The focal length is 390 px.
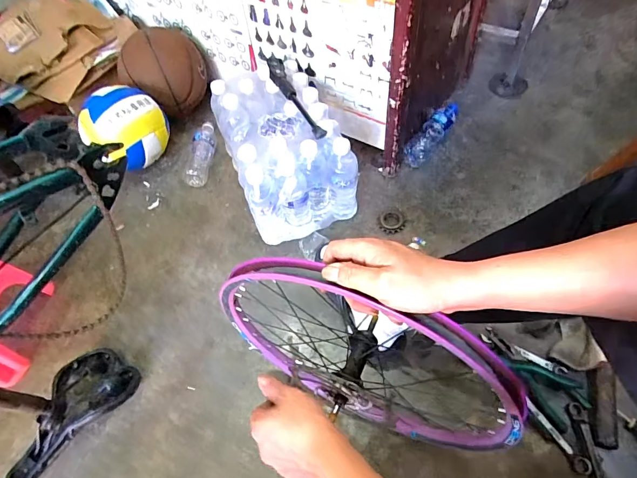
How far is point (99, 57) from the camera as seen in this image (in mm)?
1110

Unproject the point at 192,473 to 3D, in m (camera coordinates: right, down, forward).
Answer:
(-0.214, 0.398, 0.671)

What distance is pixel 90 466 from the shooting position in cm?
68.6

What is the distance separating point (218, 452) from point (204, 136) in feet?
2.572

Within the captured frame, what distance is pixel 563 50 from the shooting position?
1207 mm

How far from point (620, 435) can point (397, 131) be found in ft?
2.246

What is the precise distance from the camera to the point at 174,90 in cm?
107.8

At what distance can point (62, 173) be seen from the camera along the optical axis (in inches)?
18.28

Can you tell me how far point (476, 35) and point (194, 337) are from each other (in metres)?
1.037

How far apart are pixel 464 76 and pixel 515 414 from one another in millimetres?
951

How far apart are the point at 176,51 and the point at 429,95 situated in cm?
69.6

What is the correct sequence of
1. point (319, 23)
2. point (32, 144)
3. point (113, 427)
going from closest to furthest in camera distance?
point (32, 144), point (113, 427), point (319, 23)

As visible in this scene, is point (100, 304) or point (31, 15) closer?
point (100, 304)

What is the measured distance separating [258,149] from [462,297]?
0.560m

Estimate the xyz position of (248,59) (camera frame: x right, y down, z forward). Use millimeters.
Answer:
(-191, -487, 1070)

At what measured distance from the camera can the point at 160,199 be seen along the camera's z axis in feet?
3.336

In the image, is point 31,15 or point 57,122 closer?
point 57,122

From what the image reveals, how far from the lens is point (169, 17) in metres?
1.118

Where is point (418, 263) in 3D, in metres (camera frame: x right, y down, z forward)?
(0.091, 0.022, 0.357)

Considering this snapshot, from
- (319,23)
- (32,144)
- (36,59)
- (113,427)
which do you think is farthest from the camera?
(36,59)

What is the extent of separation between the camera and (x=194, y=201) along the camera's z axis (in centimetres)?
101.1

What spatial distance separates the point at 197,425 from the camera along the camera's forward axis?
0.715m
